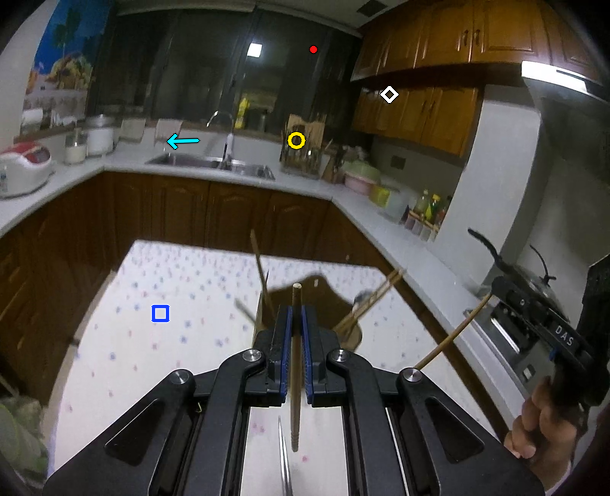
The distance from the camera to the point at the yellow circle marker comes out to 4.9 feet.
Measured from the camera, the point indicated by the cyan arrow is 4.8 feet away.
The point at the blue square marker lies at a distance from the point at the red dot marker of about 7.0 feet.
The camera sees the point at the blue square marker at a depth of 1.3 feet.
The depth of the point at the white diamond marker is 4.1 feet.
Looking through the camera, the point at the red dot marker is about 4.7 feet away.
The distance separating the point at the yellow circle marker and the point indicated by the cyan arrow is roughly 3.1 feet.
